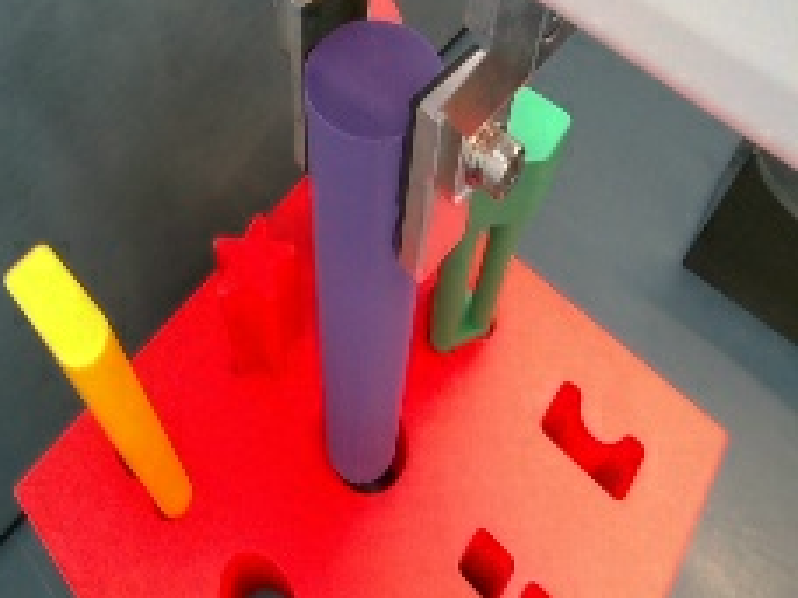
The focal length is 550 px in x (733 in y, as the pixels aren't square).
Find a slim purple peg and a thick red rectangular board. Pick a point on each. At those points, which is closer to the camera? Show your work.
Slim purple peg: pixel (362, 85), depth ≈ 12.8 cm
Thick red rectangular board: pixel (484, 571), depth ≈ 25.6 cm
Depths: 12.8 < 25.6
Closer to the camera: slim purple peg
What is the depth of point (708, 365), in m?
0.32
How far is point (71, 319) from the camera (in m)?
0.16
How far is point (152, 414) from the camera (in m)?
0.19
